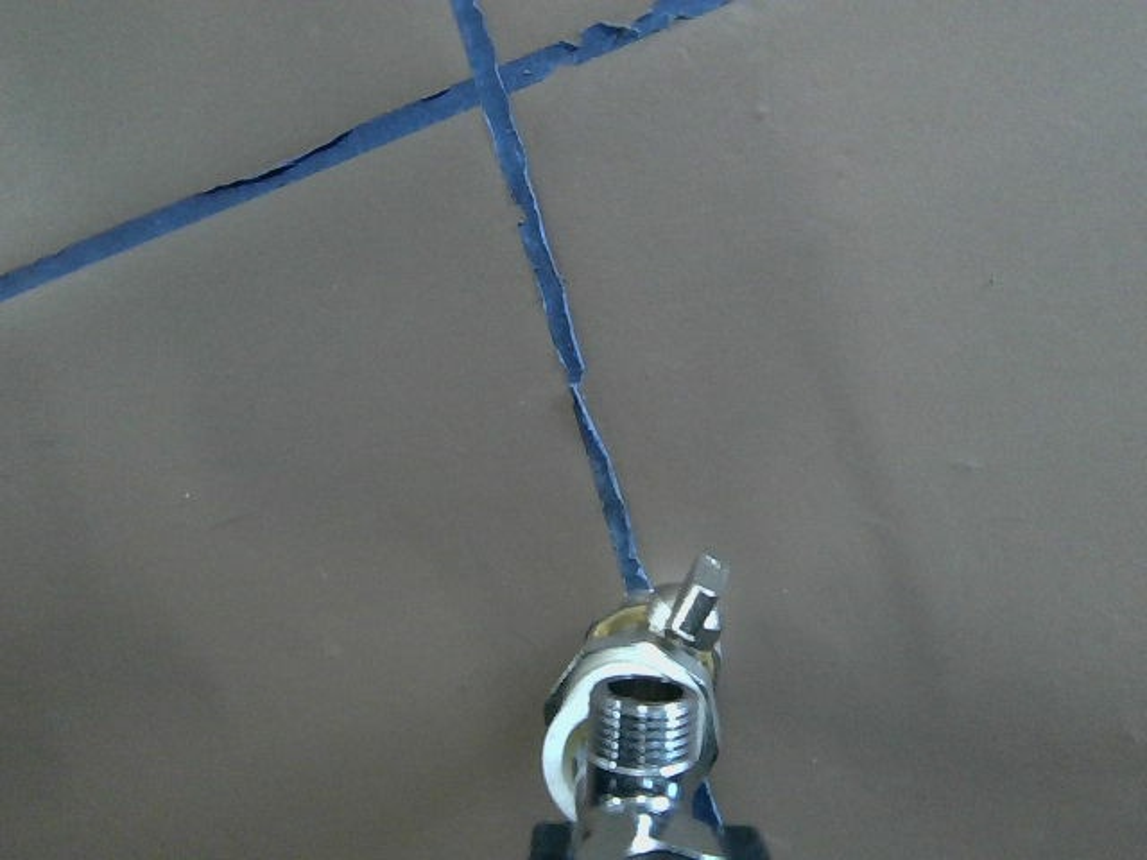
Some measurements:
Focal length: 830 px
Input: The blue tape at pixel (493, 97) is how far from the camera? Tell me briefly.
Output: Depth: 28.1 cm.
